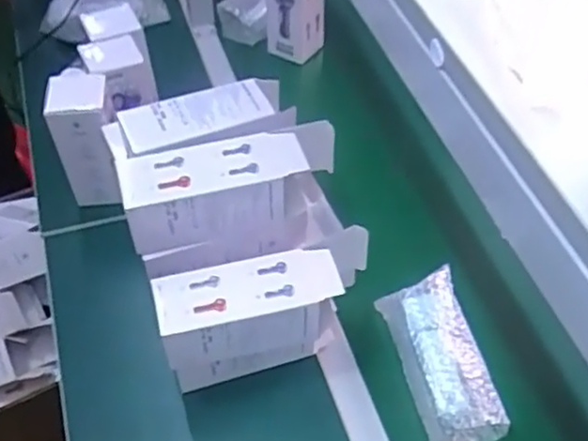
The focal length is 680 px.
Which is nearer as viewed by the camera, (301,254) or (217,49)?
(301,254)

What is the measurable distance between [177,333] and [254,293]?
0.286 feet

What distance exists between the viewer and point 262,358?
2.449 ft

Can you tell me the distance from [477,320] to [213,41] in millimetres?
715

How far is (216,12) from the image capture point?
1.23m

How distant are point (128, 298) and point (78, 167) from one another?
189 mm

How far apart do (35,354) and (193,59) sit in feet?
1.89

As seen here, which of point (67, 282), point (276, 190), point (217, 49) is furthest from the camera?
point (217, 49)

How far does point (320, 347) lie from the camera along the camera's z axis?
80.1 centimetres

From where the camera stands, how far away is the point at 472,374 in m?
0.72

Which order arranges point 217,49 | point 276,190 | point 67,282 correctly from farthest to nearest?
point 217,49
point 67,282
point 276,190

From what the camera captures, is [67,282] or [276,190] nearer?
[276,190]

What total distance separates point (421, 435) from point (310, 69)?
655mm

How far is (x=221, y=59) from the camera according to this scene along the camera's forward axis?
1261 millimetres

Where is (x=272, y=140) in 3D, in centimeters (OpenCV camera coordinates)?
(-2.2, -8.3, 72.8)

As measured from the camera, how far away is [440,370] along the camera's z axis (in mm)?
729

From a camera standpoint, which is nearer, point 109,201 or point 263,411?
point 263,411

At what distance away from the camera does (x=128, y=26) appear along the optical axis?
961 millimetres

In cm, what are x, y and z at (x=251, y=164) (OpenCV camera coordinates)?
(-4.4, -5.6, 70.6)

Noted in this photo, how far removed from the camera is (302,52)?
1.22 m

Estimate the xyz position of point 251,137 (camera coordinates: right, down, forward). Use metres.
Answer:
(-0.045, -0.086, 0.730)

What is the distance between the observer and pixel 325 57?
46.09 inches

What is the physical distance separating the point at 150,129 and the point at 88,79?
0.20 metres
